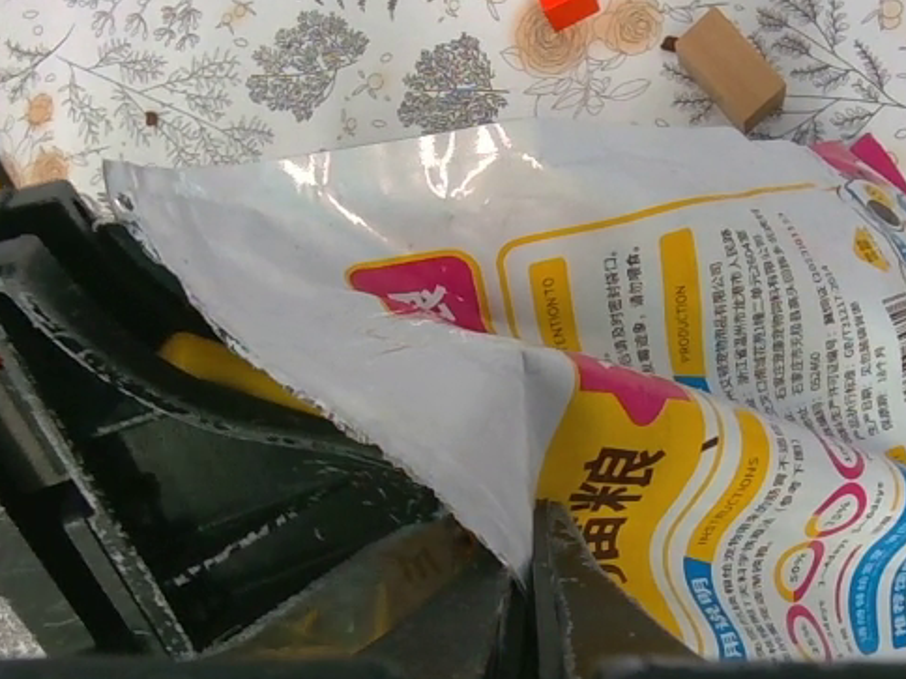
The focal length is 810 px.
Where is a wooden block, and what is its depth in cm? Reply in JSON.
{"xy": [736, 75], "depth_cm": 36.5}
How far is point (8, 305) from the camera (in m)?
0.145
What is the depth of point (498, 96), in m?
0.419
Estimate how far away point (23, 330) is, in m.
0.147
